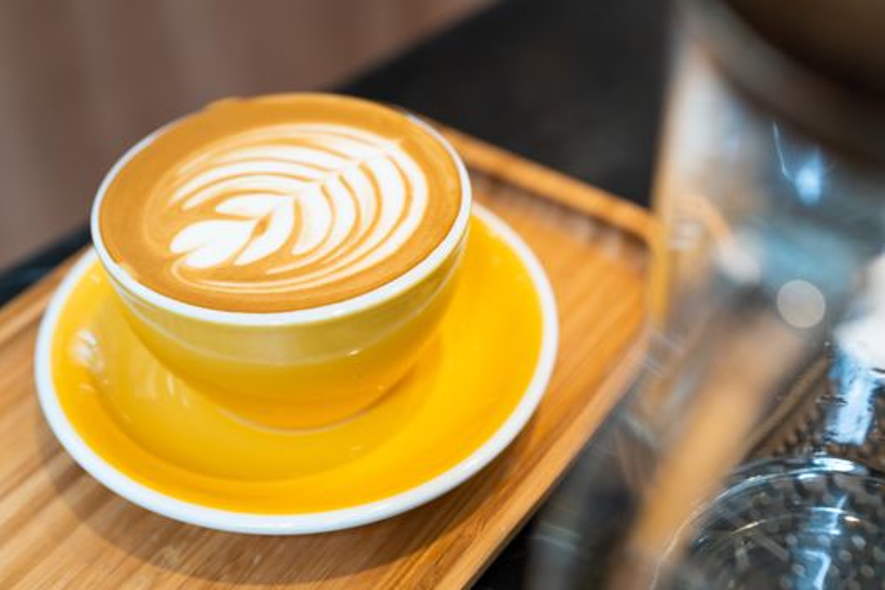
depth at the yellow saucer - 42.4 centimetres
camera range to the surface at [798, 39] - 31.3 centimetres
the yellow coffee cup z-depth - 38.8 centimetres
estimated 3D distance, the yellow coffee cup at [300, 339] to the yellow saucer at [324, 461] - 5.1 centimetres
